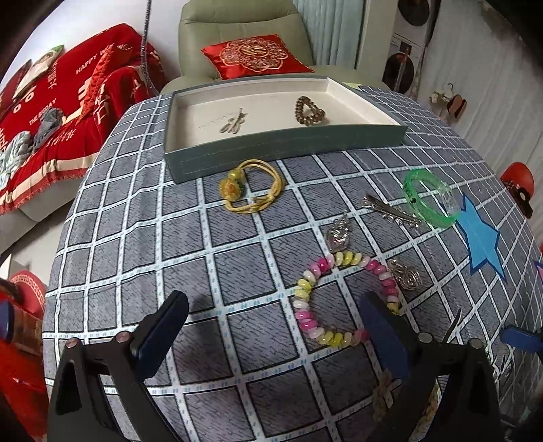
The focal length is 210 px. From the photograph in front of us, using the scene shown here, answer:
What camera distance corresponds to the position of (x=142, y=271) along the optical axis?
5.06 inches

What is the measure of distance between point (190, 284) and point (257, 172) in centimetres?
11.4

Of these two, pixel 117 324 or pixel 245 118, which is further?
pixel 245 118

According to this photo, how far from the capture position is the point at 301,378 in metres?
0.096

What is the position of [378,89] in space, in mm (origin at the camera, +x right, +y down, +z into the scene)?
(288, -395, 425)

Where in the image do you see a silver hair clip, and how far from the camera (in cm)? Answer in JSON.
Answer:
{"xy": [390, 211], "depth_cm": 16.3}

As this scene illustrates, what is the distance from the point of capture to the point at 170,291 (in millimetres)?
123

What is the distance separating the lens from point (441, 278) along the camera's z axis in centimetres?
13.0

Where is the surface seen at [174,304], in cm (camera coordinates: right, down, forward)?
(-4.9, 3.5, 9.0)

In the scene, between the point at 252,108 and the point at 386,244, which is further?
the point at 252,108

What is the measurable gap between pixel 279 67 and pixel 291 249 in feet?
2.968

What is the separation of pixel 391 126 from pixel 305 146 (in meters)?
0.119

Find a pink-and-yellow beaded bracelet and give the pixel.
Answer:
[326,299]

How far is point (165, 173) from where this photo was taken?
0.611 ft

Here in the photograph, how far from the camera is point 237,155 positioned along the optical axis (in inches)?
6.95

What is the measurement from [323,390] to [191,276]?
0.108 m

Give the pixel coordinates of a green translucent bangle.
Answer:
(431,197)

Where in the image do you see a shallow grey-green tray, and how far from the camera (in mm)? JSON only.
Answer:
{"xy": [282, 146], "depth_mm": 185}

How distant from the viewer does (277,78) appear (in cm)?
29.7

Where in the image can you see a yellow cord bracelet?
(253, 189)

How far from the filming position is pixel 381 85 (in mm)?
676

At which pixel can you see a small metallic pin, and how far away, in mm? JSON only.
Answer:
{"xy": [234, 122], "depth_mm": 231}
